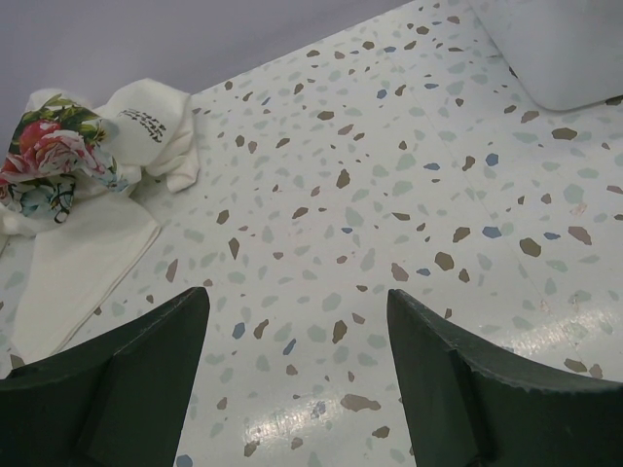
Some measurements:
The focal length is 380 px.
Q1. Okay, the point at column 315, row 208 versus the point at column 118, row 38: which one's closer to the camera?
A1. When the point at column 315, row 208 and the point at column 118, row 38 are compared by distance to the camera, the closer is the point at column 315, row 208.

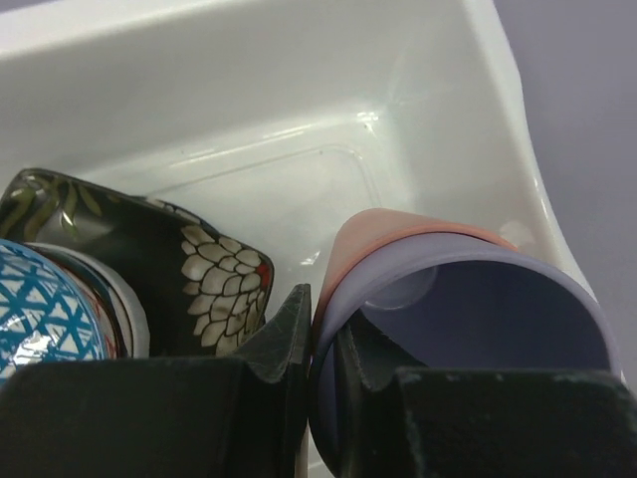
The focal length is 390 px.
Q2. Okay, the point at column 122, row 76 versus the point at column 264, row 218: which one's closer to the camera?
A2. When the point at column 122, row 76 and the point at column 264, row 218 are compared by distance to the camera, the closer is the point at column 122, row 76.

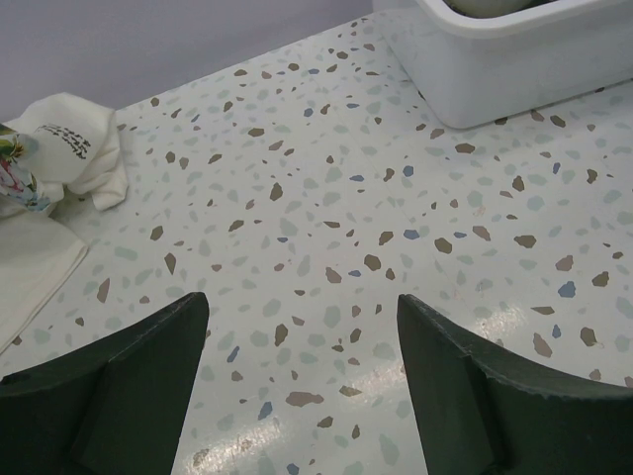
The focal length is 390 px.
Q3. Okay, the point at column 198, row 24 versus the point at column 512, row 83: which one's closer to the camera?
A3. When the point at column 198, row 24 and the point at column 512, row 83 are compared by distance to the camera, the closer is the point at column 512, row 83.

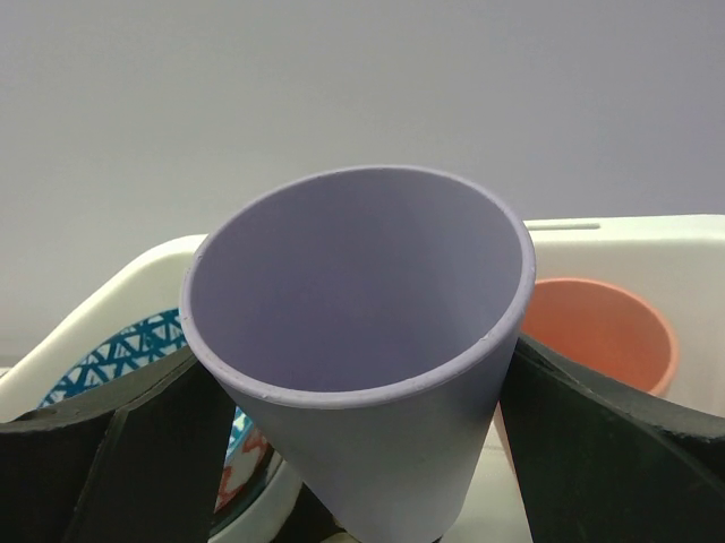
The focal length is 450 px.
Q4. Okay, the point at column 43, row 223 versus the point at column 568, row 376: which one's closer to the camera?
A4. When the point at column 43, row 223 and the point at column 568, row 376 are compared by distance to the camera, the closer is the point at column 568, row 376.

